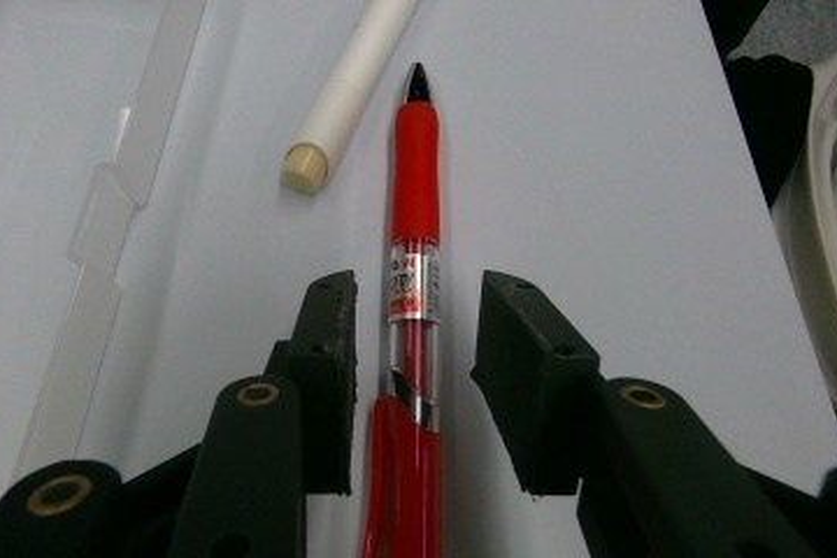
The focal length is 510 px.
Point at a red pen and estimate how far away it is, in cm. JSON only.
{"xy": [405, 456], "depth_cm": 10.2}
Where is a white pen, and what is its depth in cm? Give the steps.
Position in the image: (324, 133)
Opposite edges: (328, 80), (365, 100)
Span in pixels = √((365 − 328)² + (100 − 80)²) = 42 px
Physical span ≈ 1.1 cm
Distance = focal length × physical span / span in pixels = 510 × 1.1 / 42 = 13.4 cm
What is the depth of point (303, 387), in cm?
7.1
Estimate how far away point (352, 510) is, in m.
0.11
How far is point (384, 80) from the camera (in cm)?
14.4
